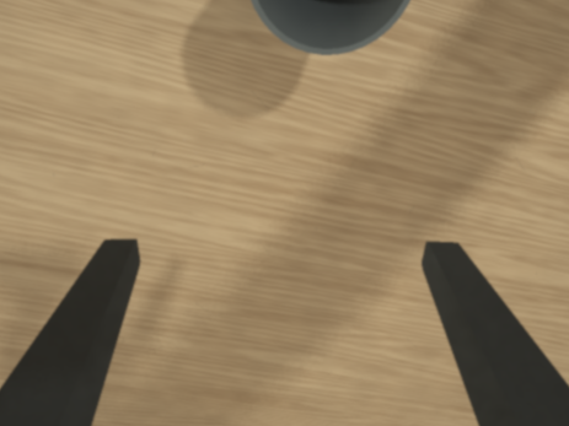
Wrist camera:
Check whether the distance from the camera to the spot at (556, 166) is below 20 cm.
no

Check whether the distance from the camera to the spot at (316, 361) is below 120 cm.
yes

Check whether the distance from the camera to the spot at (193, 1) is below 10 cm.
no

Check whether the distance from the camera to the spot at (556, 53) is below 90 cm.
yes

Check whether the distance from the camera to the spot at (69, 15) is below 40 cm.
yes

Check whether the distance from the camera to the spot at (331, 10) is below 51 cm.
yes

